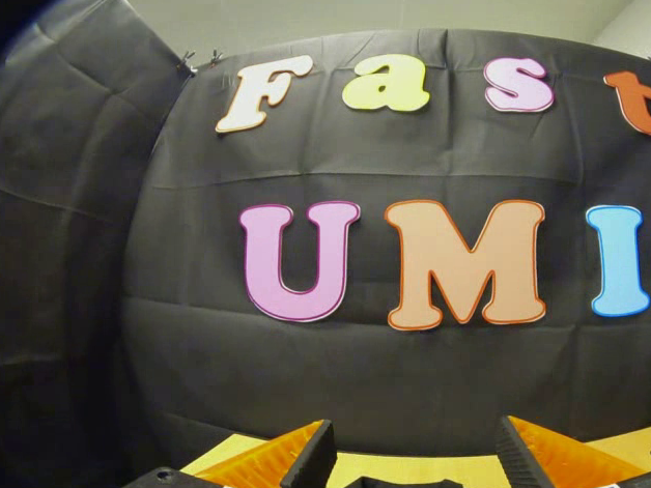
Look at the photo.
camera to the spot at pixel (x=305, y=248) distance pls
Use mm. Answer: Roughly 728 mm.
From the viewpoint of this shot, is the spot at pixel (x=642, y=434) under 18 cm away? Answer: No.
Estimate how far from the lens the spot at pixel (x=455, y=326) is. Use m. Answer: Roughly 0.585 m.
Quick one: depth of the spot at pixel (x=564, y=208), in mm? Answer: Roughly 536 mm.
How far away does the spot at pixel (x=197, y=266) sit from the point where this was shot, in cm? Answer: Roughly 80.4 cm.
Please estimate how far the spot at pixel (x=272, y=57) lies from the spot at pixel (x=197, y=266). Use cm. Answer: Roughly 78.2 cm.
